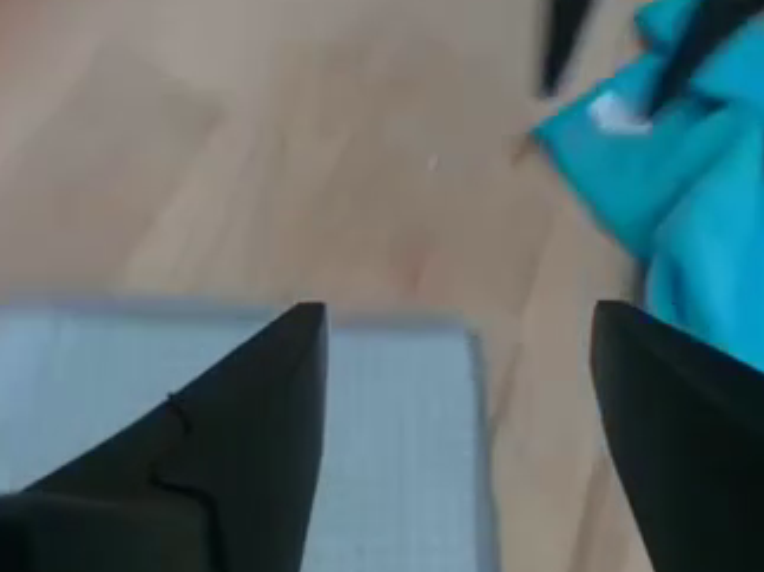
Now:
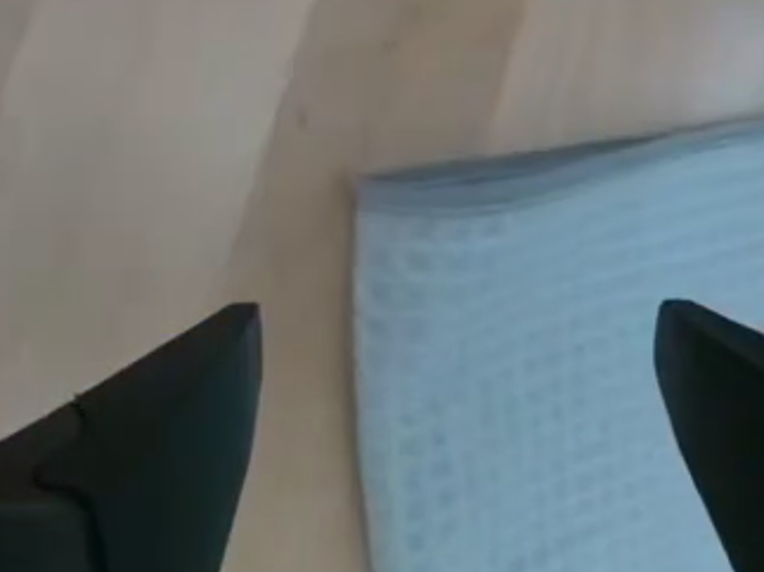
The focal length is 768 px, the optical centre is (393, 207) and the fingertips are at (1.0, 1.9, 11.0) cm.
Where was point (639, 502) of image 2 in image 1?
out of view
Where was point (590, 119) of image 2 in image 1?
[212, 287]
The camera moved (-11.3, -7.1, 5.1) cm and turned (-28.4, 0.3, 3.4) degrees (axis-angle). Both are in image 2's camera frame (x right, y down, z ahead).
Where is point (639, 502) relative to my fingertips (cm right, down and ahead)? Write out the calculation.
In image 1: out of view, so can't triangulate
Depth by eye ≈ 20.4 cm
Right of the camera = (x - centre x) × depth / focal length = (639 - 393) × 20.4 / 768 = 6.5 cm
Down from the camera = (y - centre y) × depth / focal length = (502 - 207) × 20.4 / 768 = 7.8 cm
Offset = (right, down, depth) - fingertips = (6.5, 7.8, 20.4) - (1.0, 1.9, 11.0) = (5.5, 5.9, 9.4) cm
Between the fingers? no
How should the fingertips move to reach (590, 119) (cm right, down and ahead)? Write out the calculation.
In image 1: (212, 287)
Lens distortion: small
With the camera's turn undone = (212, 287) rotated by (28.4, -0.3, -3.4) degrees = (188, -98)
Shift in x = 188 - 590 = -402 px
Pixels from centre = 188 - 393 = -205 px
Depth = (focal length × move right - pixels from centre × move ahead) / shift = (768 × (-11.3) - (-205) × 5.1) / (-402) = (-8678.4 - (-1045.5)) / (-402) = -7632.9 / (-402) = 19.0 cm
Right of the camera = (x - centre x) × depth / focal length = (590 - 393) × 19.0 / 768 = 4.9 cm
Down from the camera = (y - centre y) × depth / focal length = (119 - 207) × 19.0 / 768 = -2.2 cm
Offset = (right, down, depth) - fingertips = (4.9, -2.2, 19.0) - (1.0, 1.9, 11.0) = (3.9, -4.1, 8.0) cm
Between the fingers? no
